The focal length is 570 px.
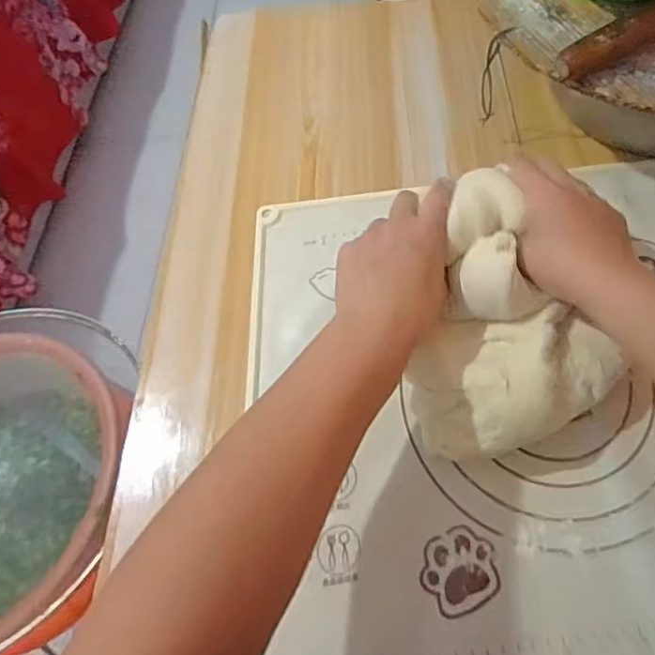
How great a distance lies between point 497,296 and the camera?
375mm

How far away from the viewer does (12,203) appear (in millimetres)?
1184

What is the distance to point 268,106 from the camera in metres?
0.612

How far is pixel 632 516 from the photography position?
39.0 cm

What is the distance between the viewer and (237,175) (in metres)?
0.584

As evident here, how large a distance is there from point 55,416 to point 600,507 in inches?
22.83

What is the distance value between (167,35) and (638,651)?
5.473 ft

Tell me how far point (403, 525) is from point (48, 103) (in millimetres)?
1208

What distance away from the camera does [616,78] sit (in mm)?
385

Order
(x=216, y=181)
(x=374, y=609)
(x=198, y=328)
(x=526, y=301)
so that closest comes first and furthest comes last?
1. (x=526, y=301)
2. (x=374, y=609)
3. (x=198, y=328)
4. (x=216, y=181)

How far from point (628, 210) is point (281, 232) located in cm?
32.8

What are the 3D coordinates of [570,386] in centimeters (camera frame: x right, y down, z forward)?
(16.8, 3.7, 37.9)

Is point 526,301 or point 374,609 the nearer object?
point 526,301

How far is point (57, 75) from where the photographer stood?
1.257 meters

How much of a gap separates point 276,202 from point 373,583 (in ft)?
1.094

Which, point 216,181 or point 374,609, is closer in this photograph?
point 374,609

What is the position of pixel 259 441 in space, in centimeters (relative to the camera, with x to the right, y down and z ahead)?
(-2.9, 5.1, 31.3)

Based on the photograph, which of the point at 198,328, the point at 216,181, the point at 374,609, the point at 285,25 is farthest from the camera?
the point at 285,25

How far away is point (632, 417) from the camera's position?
1.362 ft

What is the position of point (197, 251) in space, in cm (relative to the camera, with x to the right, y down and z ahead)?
(-11.3, -7.8, 55.2)

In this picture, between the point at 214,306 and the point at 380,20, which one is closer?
the point at 214,306

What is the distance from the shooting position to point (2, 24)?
111.8cm

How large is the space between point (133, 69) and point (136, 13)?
0.241 meters
